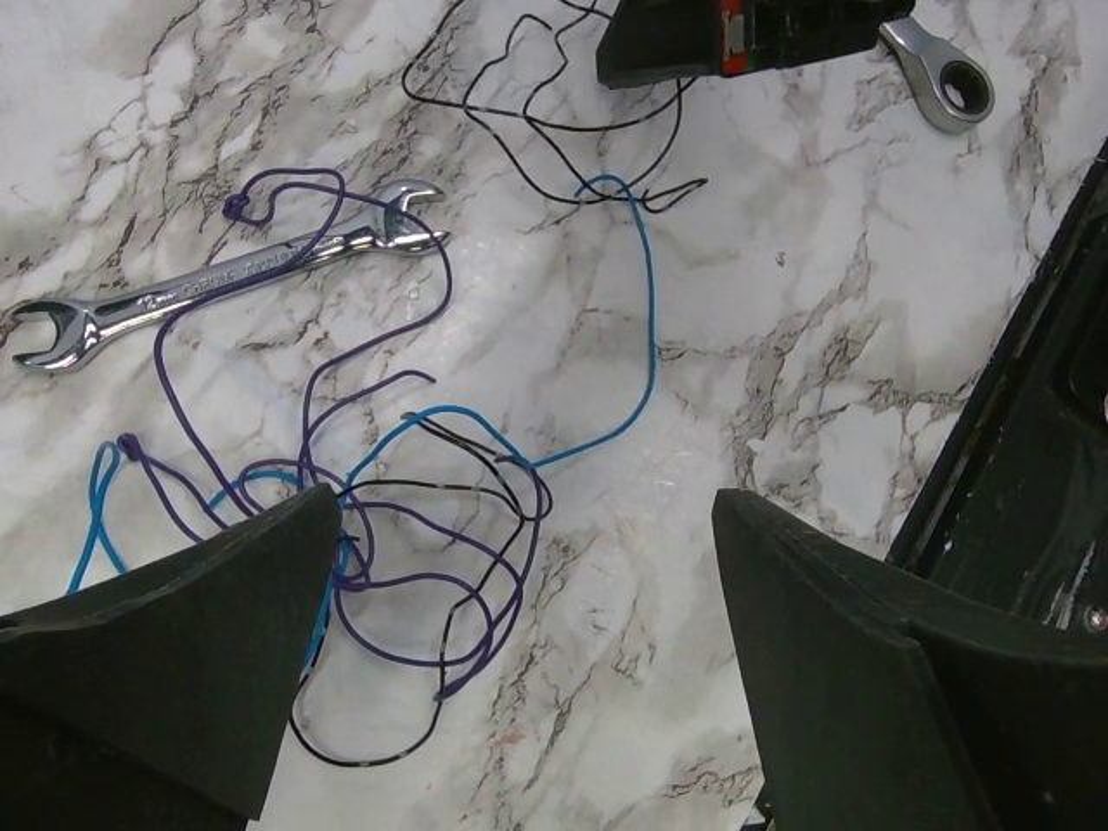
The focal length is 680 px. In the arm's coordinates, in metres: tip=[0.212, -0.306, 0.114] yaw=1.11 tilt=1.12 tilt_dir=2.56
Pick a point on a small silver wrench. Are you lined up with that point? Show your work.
Small silver wrench: at (953, 87)
Where the gripper would land if lowered straight down: (479, 538)
Offset right in the image: about 0.225 m
Offset up in the image: about 0.218 m
Image right, in the arm's axes = (cos(yaw), sin(yaw)) = (cos(1.11), sin(1.11)) = (0.445, 0.896)
Image up, in the arm's axes = (-sin(yaw), cos(yaw)) = (-0.896, 0.445)
Move = offset right * image right + offset up * image up = 0.225 * (0.445, 0.896) + 0.218 * (-0.896, 0.445) = (-0.095, 0.299) m
Target = tip + move = (0.212, -0.306) + (-0.095, 0.299) = (0.117, -0.007) m
Distance to move = sqrt((-0.095)^2 + 0.299^2) = 0.314 m
Lined up (within 0.02 m)? 0.314 >= 0.02, so no
